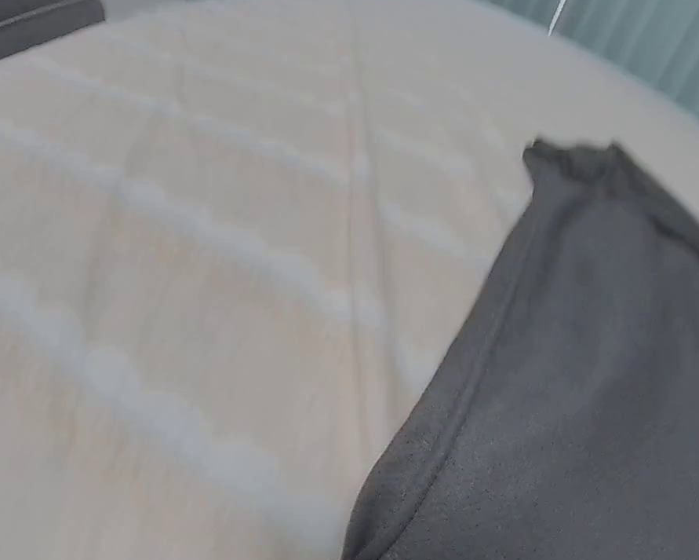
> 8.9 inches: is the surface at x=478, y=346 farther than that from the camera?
No.
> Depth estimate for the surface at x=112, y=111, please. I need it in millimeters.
Around 232 millimeters.
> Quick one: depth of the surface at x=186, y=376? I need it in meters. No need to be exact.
Roughly 0.12 meters from the viewpoint.
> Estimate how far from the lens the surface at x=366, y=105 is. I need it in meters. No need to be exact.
That's 0.29 meters.
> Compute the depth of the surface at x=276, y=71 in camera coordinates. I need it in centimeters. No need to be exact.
I'd say 31 centimeters.
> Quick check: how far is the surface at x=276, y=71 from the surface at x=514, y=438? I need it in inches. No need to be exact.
~12 inches
